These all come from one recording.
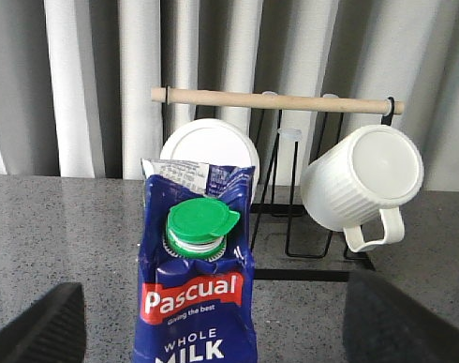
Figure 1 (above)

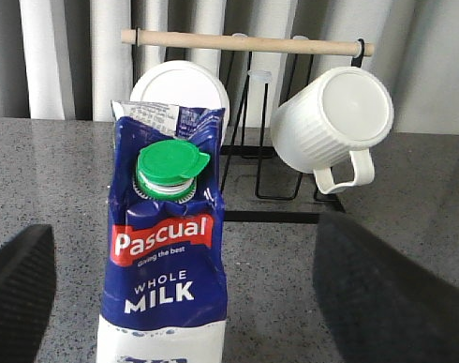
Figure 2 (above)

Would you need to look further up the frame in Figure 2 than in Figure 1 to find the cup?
Yes
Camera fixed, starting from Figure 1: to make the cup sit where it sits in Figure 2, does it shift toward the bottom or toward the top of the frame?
Toward the top
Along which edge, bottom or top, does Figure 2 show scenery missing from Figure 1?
Bottom
